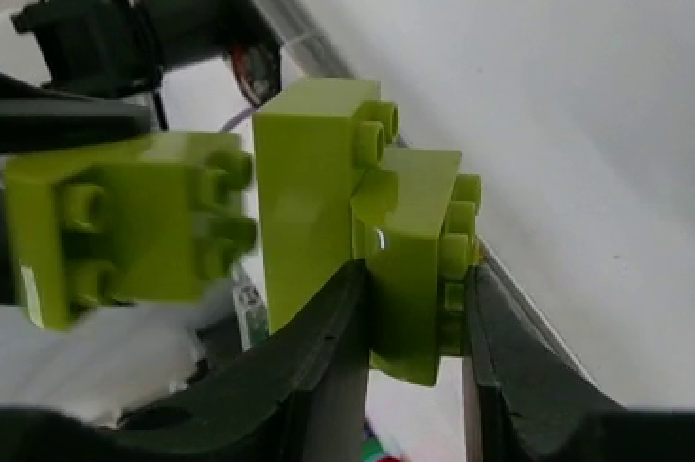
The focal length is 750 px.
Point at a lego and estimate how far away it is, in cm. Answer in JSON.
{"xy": [133, 220], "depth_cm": 15.3}
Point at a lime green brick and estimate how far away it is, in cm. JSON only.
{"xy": [326, 129], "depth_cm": 13.7}
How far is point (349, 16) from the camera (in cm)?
40.9
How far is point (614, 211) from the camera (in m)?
0.271
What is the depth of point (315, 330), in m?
0.105
